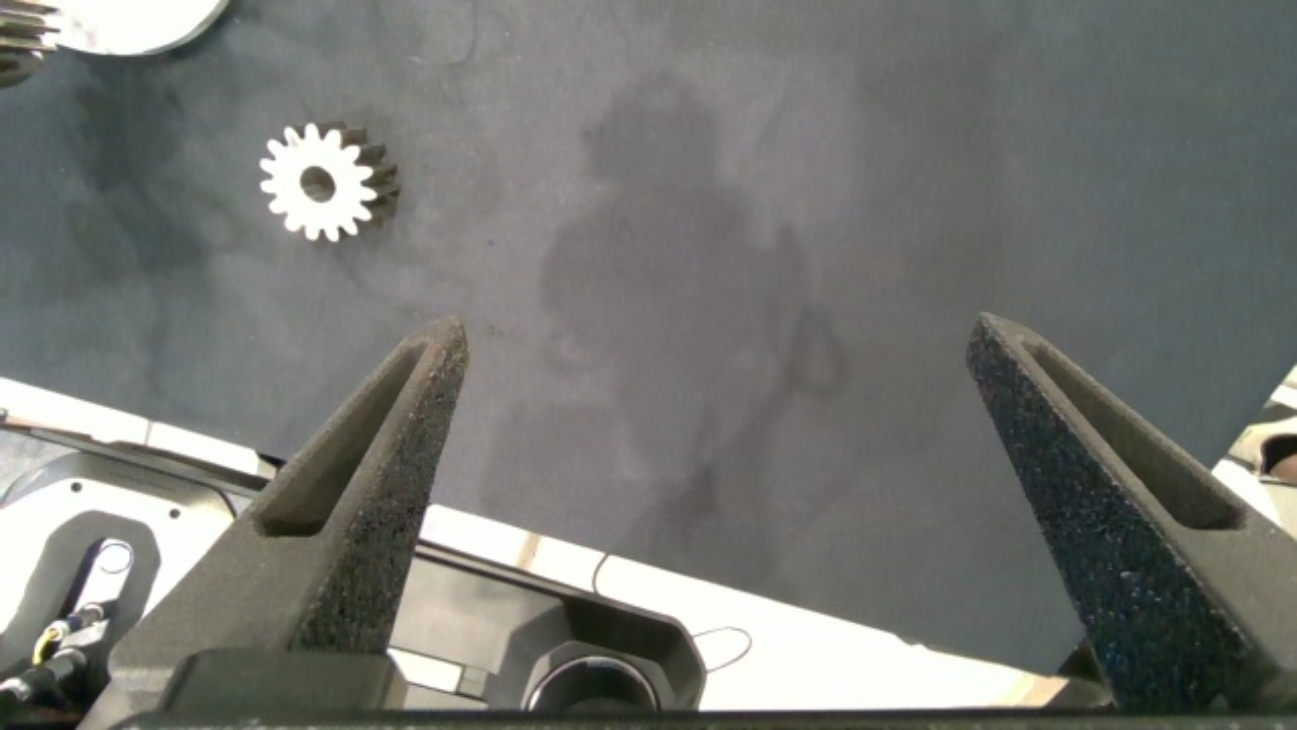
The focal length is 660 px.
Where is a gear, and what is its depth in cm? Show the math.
Location: (331, 185)
Endpoints: (330, 124), (330, 238)
Span in the image = 238 - 124 = 114 px
Physical span ~ 4.8 cm
Distance = focal length * physical span / span in the image = 660 * 4.8 / 114 = 27.8 cm
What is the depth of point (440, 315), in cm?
33.7
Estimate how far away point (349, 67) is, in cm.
29.5
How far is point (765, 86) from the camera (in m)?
0.298
